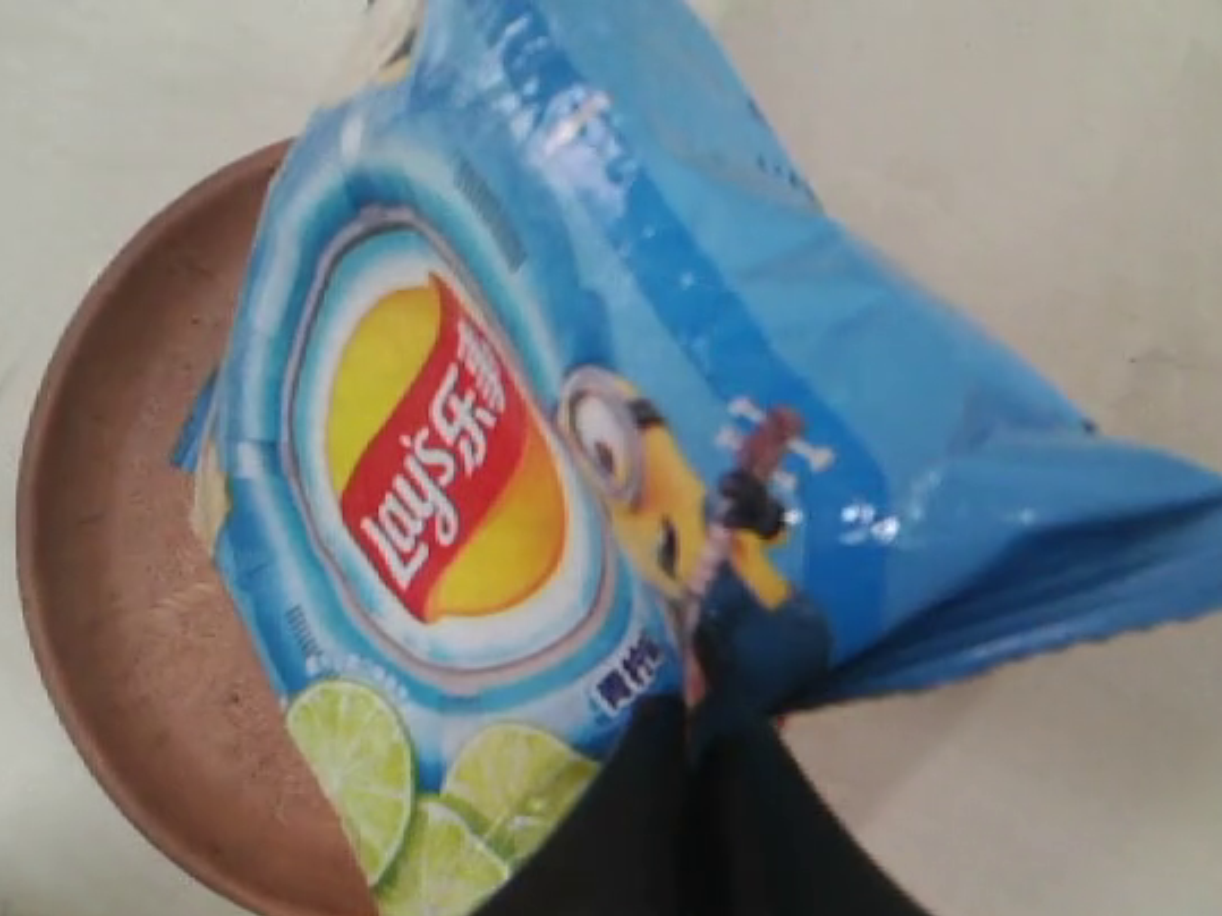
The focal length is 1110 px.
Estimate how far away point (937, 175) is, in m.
0.20
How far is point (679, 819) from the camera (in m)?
0.10
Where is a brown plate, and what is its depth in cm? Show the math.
Pixel: (148, 663)
Endpoints: (135, 239), (217, 889)
Apparent span = sqrt((217 - 135)^2 + (889 - 239)^2) = 655 px
True span: about 11.9 cm
Depth = focal length * true span / apparent span = 1110 * 11.9 / 655 = 20.2 cm
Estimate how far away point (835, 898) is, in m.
0.08
